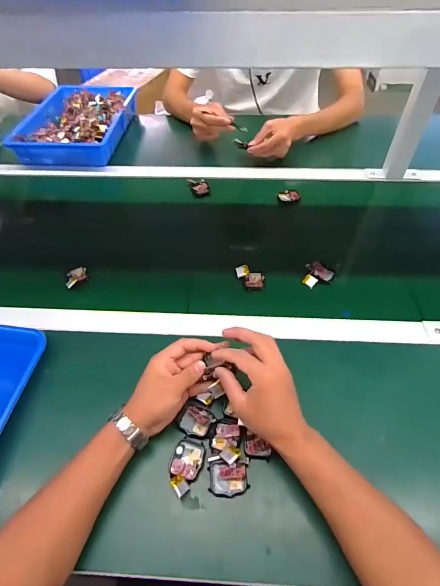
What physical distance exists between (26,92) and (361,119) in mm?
931

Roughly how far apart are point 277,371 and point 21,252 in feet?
3.563

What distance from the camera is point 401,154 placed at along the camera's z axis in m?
0.747

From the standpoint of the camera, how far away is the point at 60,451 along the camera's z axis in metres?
0.499

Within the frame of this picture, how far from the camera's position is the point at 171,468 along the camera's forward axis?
1.394ft

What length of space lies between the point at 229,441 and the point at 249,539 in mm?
103

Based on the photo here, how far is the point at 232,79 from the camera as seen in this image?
105.1 cm

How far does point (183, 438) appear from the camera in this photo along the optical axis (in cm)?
44.6

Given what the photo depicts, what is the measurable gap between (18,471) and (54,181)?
3.119ft

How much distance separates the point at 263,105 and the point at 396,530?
3.517 ft

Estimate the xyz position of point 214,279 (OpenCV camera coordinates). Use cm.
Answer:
(-1.0, -2.3, 61.4)

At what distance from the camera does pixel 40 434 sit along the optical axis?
48.4cm

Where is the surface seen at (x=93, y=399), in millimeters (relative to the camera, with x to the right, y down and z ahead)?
(-195, 165, 540)

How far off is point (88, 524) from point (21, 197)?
3.378 ft

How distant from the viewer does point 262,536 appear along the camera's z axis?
1.263 ft

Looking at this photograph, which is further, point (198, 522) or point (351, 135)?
point (351, 135)

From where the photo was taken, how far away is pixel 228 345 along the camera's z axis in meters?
0.460

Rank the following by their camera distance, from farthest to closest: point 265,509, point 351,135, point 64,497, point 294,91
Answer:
1. point 294,91
2. point 351,135
3. point 265,509
4. point 64,497

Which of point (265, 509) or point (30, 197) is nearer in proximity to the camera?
point (265, 509)

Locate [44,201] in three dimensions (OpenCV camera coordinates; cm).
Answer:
(-57.9, -30.1, 115.4)

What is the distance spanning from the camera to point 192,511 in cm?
40.5

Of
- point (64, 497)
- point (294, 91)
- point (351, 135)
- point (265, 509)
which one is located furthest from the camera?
point (294, 91)

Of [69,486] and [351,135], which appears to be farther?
[351,135]
